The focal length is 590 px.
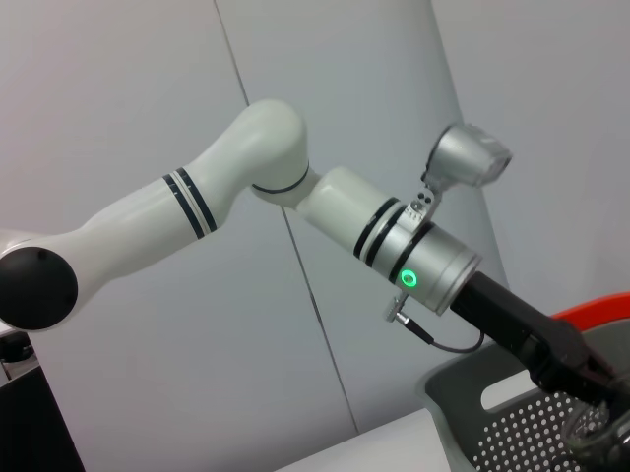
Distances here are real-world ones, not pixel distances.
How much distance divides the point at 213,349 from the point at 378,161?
1.225 ft

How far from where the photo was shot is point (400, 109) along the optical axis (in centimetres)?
87.1

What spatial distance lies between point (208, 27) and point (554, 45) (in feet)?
1.48

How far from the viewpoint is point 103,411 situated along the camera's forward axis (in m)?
0.90

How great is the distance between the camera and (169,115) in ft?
2.78

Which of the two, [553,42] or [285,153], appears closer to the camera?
[285,153]

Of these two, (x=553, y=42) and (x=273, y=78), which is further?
(x=273, y=78)

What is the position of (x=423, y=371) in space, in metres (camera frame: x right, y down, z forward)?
(0.161, 0.206, 0.936)

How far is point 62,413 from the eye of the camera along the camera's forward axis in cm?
89.2

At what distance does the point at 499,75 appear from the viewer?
0.77m

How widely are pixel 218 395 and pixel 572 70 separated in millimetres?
653

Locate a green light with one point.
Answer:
[407, 278]

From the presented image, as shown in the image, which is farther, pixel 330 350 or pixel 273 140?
pixel 330 350

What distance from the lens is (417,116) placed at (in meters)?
0.88

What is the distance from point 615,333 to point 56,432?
813 millimetres

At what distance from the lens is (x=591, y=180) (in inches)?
27.61

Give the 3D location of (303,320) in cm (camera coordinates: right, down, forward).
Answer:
(-2.6, 12.2, 90.0)

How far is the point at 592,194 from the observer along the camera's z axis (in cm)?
70.5
